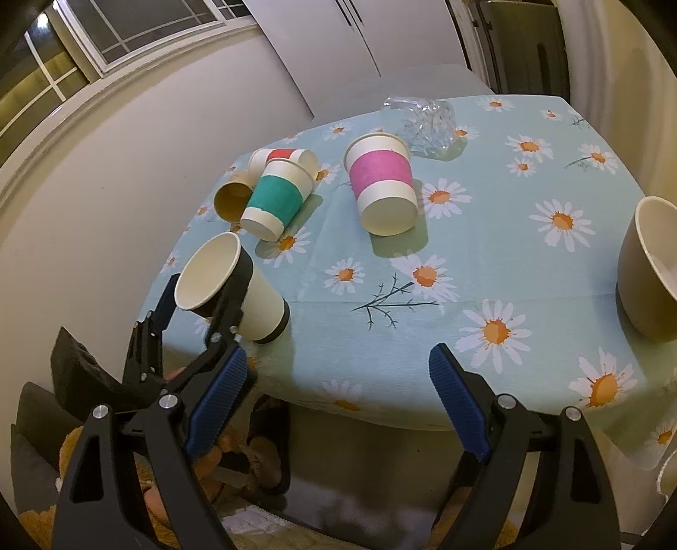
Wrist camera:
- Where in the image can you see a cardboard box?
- This image doesn't seem to have a cardboard box in it.
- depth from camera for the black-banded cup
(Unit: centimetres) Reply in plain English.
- Roughly 21.2 cm from the viewpoint.
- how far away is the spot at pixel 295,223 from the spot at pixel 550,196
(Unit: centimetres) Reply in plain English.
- About 30.0 cm.
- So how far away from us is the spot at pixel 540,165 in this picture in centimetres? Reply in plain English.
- It's roughly 21.8 cm from the lens.
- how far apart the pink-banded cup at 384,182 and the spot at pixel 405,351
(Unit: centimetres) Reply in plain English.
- About 13.8 cm apart.
